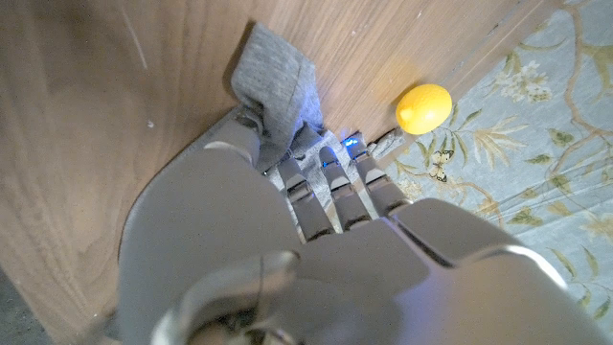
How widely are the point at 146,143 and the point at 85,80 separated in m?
0.03

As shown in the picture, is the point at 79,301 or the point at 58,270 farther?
the point at 79,301

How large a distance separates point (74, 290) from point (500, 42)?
1.260ft

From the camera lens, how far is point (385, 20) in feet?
0.35

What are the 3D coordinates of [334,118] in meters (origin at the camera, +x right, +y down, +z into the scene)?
(0.023, -0.038, 0.148)

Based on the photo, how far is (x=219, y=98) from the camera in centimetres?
9.0

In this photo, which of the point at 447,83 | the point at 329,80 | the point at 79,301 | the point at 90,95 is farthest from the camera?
the point at 447,83

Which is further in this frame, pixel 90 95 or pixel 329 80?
pixel 329 80

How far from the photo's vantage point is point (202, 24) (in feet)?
0.22

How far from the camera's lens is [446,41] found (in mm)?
148

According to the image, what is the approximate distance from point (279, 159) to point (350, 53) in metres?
0.06

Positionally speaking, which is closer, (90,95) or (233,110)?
(90,95)

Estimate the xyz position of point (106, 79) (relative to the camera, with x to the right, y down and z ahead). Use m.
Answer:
(-0.060, -0.028, 0.065)

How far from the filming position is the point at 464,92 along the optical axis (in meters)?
0.25

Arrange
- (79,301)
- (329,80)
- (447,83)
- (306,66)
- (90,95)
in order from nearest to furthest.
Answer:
(90,95) < (306,66) < (329,80) < (79,301) < (447,83)

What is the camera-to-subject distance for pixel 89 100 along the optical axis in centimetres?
6.7

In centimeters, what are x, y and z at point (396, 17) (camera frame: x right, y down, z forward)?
(4.7, -7.4, 10.7)

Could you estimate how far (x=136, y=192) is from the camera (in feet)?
0.34

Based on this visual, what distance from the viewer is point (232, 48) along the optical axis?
3.05 inches

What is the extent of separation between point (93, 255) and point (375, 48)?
19.5 centimetres

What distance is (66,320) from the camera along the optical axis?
0.556 ft

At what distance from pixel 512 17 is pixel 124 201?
29.6 cm

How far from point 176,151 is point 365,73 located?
0.365 ft
